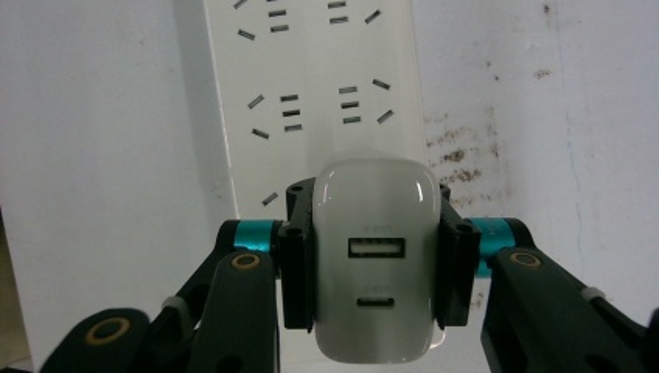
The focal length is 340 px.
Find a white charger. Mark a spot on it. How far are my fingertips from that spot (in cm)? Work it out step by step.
Where the fingertips would meet: pixel (355, 205), depth ~ 11.2 cm
White charger: pixel (376, 190), depth ~ 8.2 cm
Forward = object depth - fingertip depth = 8.2 - 11.2 = -3.0 cm
Right of the fingertips ~ 0.3 cm
Down from the fingertips ~ -0.6 cm
Straight-line distance = sqrt(forward**2 + right**2 + down**2) = sqrt((-3.0)**2 + 0.3**2 + (-0.6)**2) = 3.1 cm
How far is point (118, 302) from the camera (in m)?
0.179
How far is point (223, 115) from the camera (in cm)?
14.4
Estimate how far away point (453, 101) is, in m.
0.170
